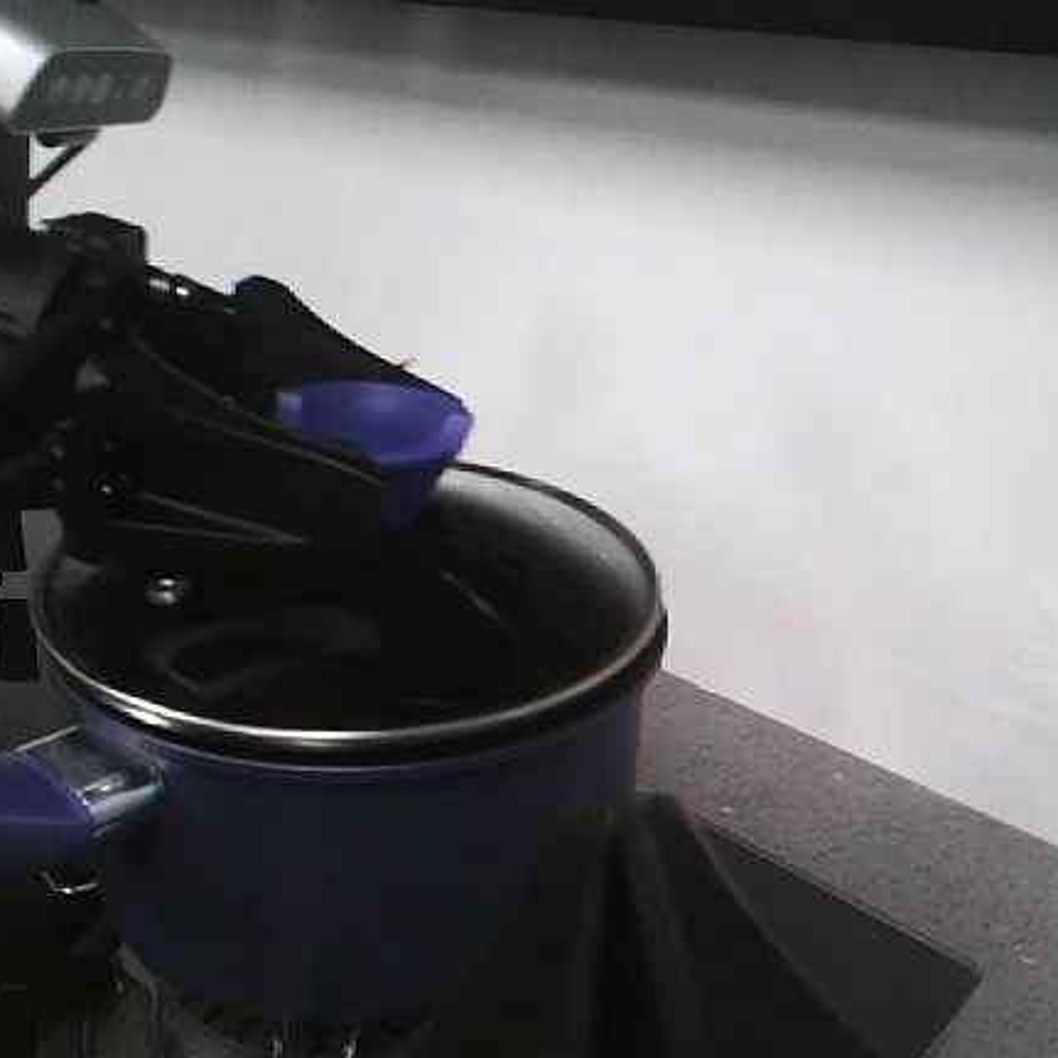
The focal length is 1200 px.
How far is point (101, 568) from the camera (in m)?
0.324
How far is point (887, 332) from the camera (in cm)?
51.3
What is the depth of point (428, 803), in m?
0.274
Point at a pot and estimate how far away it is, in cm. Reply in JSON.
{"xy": [308, 779], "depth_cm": 26.4}
